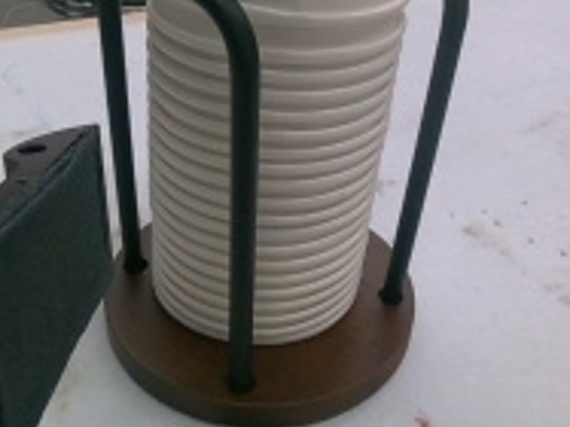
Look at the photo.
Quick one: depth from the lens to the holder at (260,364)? That's 8.2 inches.
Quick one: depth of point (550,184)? That's 13.1 inches.
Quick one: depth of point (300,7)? That's 5.9 inches.
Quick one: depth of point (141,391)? That's 8.3 inches.
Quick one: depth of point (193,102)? That's 6.6 inches.
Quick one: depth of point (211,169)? That's 6.9 inches.
